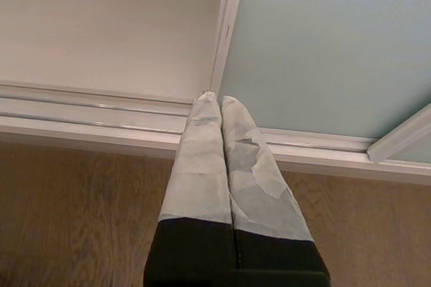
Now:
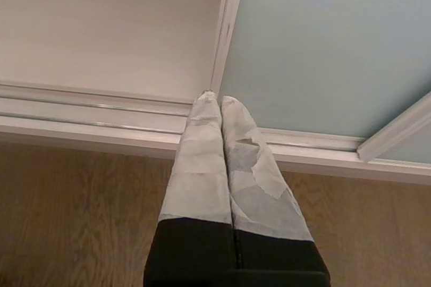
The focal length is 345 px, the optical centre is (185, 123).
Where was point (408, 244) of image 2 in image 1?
[408, 244]
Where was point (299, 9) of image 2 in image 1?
[299, 10]
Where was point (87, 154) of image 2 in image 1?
[87, 154]
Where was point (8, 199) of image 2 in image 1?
[8, 199]
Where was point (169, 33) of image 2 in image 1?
[169, 32]
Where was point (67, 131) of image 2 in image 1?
[66, 131]
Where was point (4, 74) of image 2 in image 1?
[3, 74]
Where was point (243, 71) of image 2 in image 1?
[242, 71]
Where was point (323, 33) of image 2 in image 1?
[323, 34]
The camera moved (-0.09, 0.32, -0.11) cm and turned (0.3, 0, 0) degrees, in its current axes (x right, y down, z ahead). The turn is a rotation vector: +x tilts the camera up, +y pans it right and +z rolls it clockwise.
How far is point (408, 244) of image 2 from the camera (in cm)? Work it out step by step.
Match in image 1: (408, 244)
Lens distortion: small
With the camera's turn undone = (408, 244) rotated by (-0.3, 0, 0) degrees = (408, 246)
Shift in y = 246 - 244 = 2 px, too small to triangulate
Estimated depth: about 72.1 cm
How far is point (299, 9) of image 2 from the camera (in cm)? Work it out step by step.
Match in image 1: (299, 10)
Lens distortion: small
With the camera's turn undone = (299, 10) rotated by (-0.3, 0, 0) degrees = (299, 12)
Shift in y = 12 - 9 = 3 px, too small to triangulate
Estimated depth: about 42.0 cm
